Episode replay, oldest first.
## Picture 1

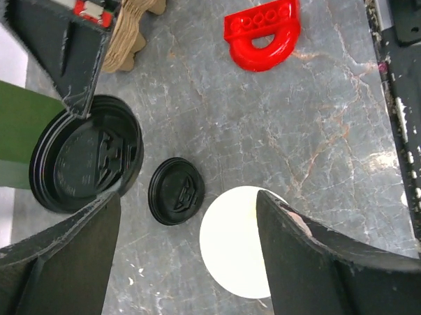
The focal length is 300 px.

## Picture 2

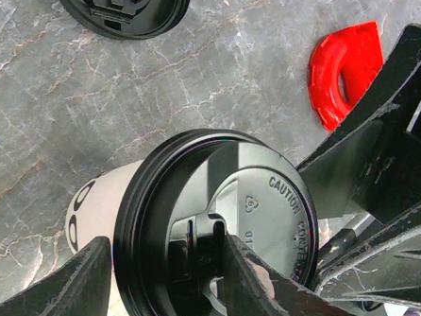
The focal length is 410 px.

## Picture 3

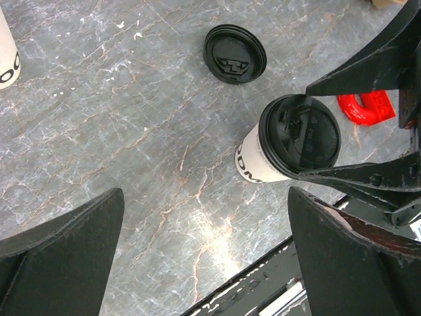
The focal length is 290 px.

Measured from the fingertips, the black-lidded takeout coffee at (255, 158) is 16.7 centimeters away.
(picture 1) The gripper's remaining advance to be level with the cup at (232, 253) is 1.9 centimeters.
